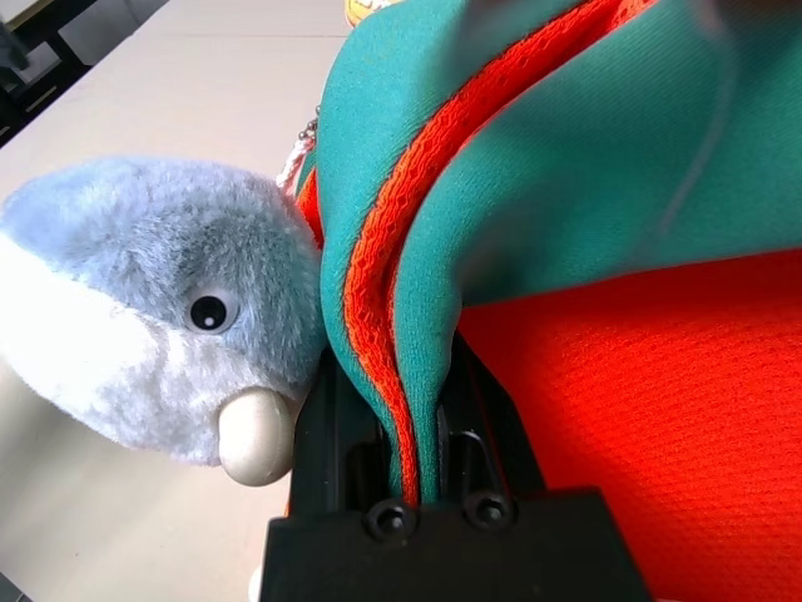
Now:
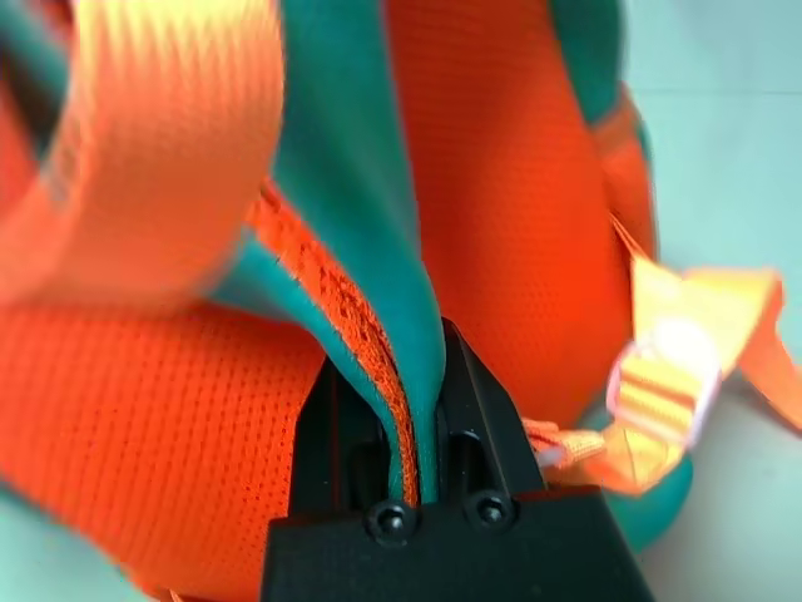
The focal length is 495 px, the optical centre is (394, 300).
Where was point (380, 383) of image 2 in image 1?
moved
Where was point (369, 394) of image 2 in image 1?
moved
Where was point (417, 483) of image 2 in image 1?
moved
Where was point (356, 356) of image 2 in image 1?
moved
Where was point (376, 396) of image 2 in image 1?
moved
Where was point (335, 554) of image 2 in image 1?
on the gripper
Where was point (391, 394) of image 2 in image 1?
moved
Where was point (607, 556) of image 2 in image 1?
on the gripper
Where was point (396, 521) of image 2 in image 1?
on the gripper
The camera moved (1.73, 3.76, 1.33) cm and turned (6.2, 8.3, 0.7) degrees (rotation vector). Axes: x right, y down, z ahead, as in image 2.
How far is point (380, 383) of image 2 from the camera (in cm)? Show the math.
In image 1: it moved, so can't triangulate
Depth ~ 8.8 cm
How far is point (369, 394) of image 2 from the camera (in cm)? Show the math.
In image 1: it moved, so can't triangulate
Depth ~ 8.9 cm
